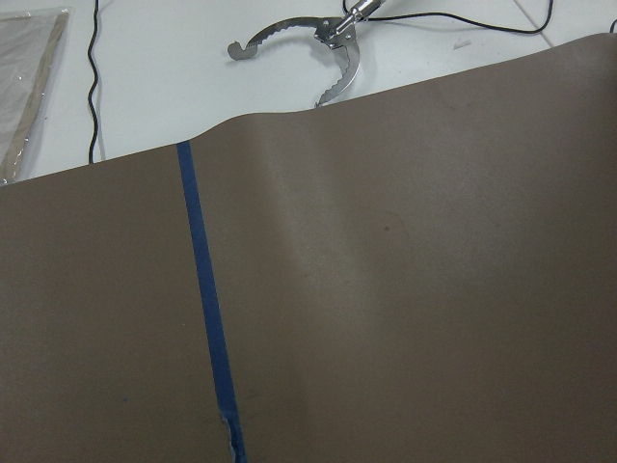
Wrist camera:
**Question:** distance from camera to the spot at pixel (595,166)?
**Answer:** Approx. 0.306 m.

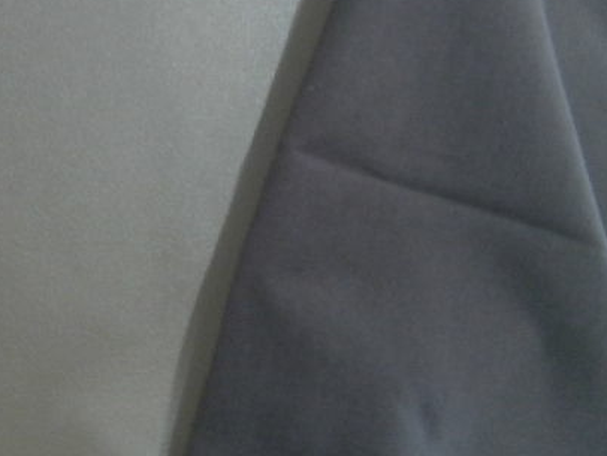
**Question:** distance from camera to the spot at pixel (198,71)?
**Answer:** Approx. 0.157 m.

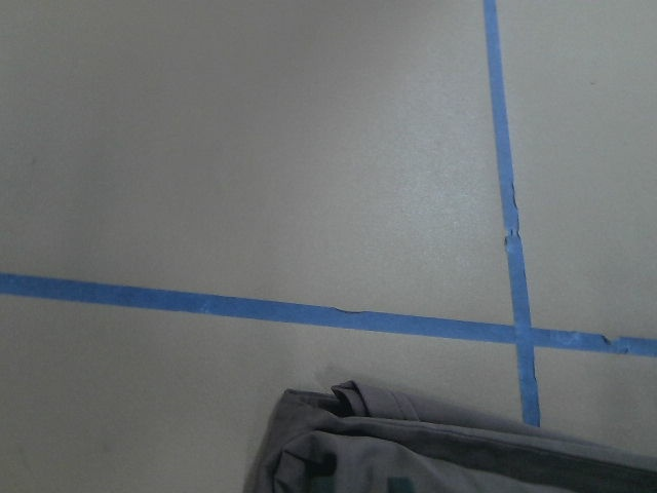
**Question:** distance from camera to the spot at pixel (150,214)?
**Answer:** Approx. 0.248 m.

